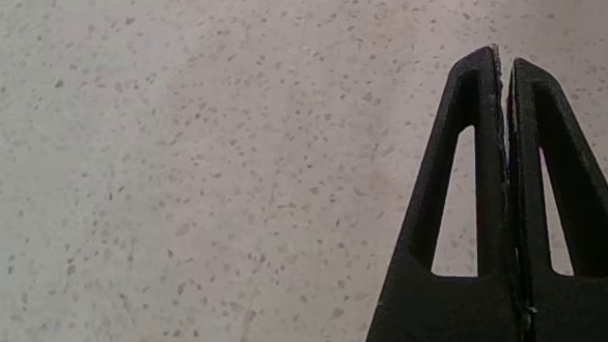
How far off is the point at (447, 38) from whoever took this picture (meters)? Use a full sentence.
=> The point at (447, 38) has a depth from the camera of 0.294 meters.
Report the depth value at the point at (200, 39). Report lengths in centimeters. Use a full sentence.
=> The z-distance from the camera to the point at (200, 39) is 31.6 centimeters.
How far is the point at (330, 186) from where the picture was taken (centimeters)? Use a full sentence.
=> The point at (330, 186) has a depth from the camera of 27.9 centimeters.
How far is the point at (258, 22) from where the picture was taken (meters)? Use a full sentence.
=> Measured from the camera, the point at (258, 22) is 0.314 meters away.
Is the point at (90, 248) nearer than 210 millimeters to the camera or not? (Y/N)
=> N
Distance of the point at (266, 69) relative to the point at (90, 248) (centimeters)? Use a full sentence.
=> distance from the point at (90, 248) to the point at (266, 69) is roughly 10.1 centimeters
